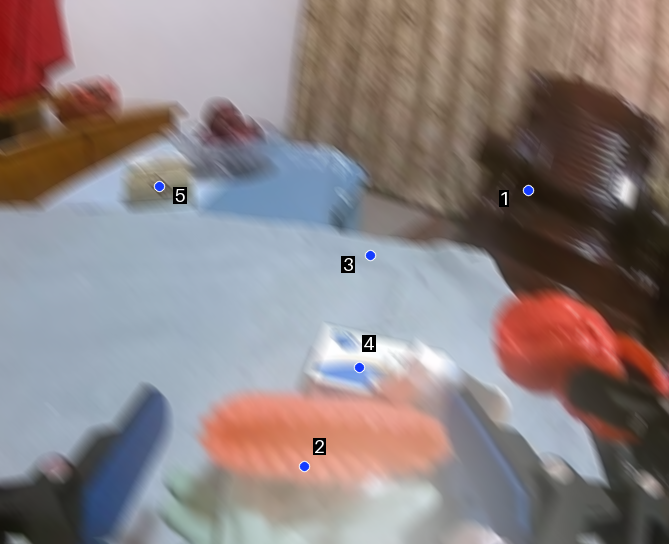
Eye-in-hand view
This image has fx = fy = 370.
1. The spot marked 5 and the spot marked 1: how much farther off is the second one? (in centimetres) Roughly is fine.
about 104 cm
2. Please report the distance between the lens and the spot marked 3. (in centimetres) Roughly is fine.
about 48 cm
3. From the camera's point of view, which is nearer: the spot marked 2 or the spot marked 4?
the spot marked 2
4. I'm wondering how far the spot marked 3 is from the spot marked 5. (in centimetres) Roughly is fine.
about 36 cm
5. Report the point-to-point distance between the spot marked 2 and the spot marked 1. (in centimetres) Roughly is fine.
about 180 cm
